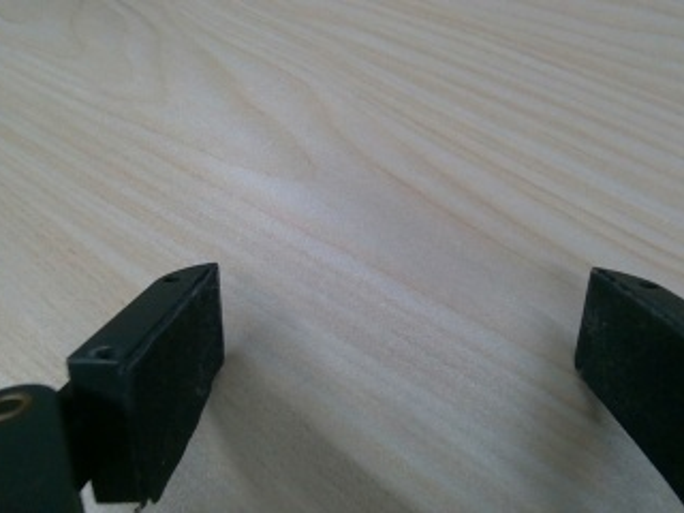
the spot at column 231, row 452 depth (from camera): 0.097 m
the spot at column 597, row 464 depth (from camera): 0.093 m
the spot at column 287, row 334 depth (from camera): 0.108 m
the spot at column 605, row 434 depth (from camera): 0.096 m
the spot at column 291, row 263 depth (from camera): 0.117 m
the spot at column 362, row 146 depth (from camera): 0.134 m
